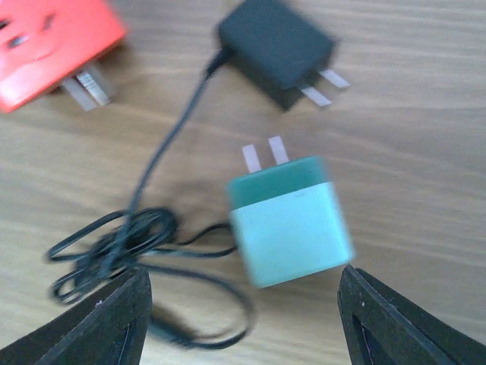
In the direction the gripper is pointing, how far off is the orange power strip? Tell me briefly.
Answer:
The orange power strip is 5.6cm ahead.
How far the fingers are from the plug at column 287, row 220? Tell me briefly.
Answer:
3.1cm, roughly.
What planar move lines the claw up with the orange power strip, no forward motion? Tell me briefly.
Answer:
Roughly 7.5cm to the left and 7.2cm up.
